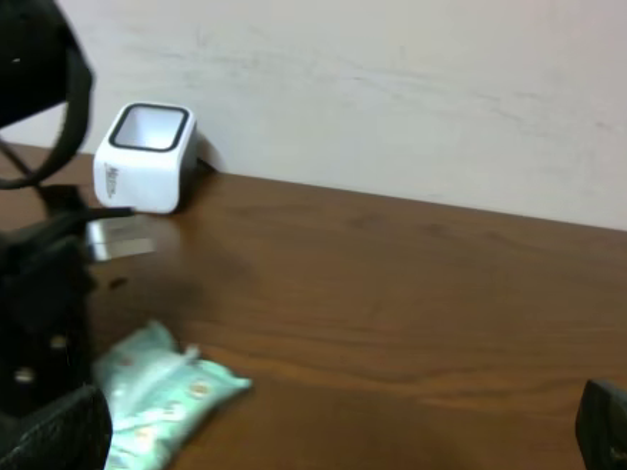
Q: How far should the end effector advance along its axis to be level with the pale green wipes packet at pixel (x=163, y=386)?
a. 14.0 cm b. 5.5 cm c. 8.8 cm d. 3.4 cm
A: a.
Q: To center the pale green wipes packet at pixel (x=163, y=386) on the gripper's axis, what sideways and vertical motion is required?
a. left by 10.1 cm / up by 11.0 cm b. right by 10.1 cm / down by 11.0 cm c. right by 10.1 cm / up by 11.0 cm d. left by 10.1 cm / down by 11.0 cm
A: d.
